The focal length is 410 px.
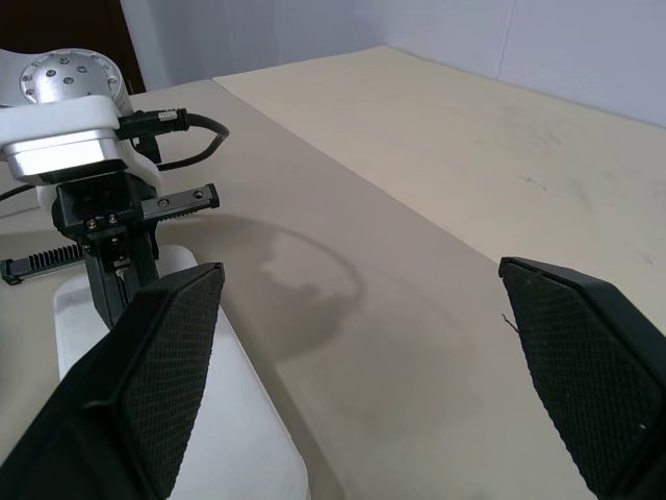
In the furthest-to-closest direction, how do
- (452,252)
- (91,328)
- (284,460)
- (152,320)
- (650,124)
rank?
1. (650,124)
2. (452,252)
3. (91,328)
4. (284,460)
5. (152,320)

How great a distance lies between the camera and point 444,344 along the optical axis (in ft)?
0.821

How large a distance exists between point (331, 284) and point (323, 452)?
0.118 metres

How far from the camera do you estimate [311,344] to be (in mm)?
253

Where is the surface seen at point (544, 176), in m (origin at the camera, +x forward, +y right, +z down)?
(0.424, 0.227, -0.076)

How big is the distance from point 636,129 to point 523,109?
13.9 centimetres

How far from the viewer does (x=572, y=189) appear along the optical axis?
405 mm

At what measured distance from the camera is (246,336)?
10.08 inches

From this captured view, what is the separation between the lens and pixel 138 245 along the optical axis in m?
0.223

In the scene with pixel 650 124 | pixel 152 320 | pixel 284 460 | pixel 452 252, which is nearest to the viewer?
pixel 152 320

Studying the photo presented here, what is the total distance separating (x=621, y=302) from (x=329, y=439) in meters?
0.170

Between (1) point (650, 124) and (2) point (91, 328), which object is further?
(1) point (650, 124)

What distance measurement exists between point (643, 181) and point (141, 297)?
19.47 inches

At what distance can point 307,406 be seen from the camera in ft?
0.718

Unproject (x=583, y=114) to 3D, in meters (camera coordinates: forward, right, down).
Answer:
(0.561, 0.355, -0.187)

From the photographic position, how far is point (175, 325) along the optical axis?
0.238ft

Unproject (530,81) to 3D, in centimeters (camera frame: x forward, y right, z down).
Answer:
(62.5, 31.3, -25.8)

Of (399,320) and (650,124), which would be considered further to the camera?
(650,124)

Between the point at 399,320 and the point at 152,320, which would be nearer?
the point at 152,320

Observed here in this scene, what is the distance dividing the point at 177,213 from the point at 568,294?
0.201 metres

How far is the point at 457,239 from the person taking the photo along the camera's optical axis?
34.0 cm

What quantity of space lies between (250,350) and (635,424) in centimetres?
21.2

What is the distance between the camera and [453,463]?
19.2 cm
